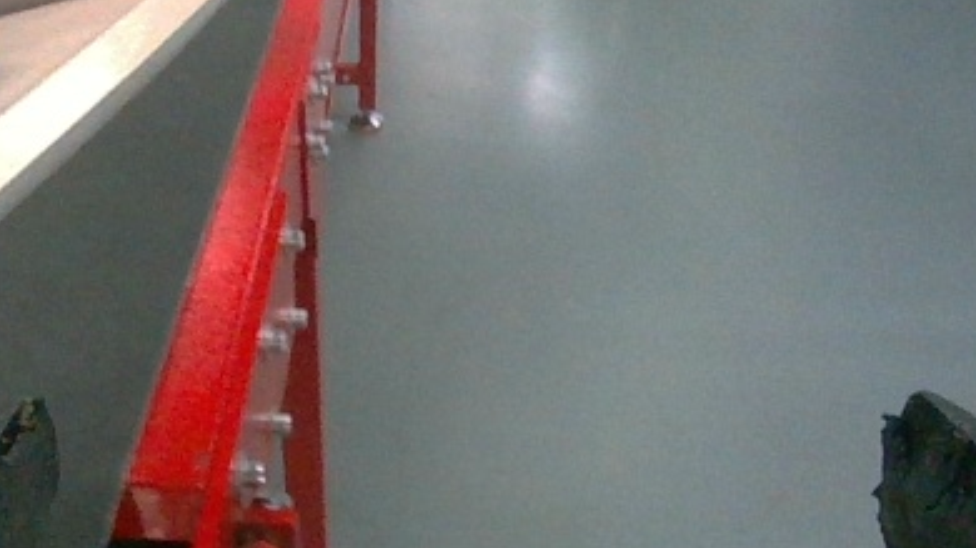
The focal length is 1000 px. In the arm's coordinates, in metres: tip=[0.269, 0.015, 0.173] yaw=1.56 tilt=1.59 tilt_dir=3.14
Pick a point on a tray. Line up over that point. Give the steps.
Tray: pixel (8, 146)
Going straight down, the gripper lands: below the image
Error right in the image ~ -0.086 m
Error up in the image ~ 0.121 m
Image right, in the arm's axes = (cos(yaw), sin(yaw)) = (cos(1.56), sin(1.56)) = (0.011, 1.000)
Image up, in the arm's axes = (-sin(yaw), cos(yaw)) = (-1.000, 0.011)
Move = error right * image right + error up * image up = -0.086 * (0.011, 1.000) + 0.121 * (-1.000, 0.011) = (-0.122, -0.085) m
Target = tip + move = (0.269, 0.015) + (-0.122, -0.085) = (0.147, -0.070) m
Length of the move = sqrt((-0.122)**2 + (-0.085)**2) = 0.149 m
Already lined up (within 0.02 m)? 0.149 >= 0.02, so no
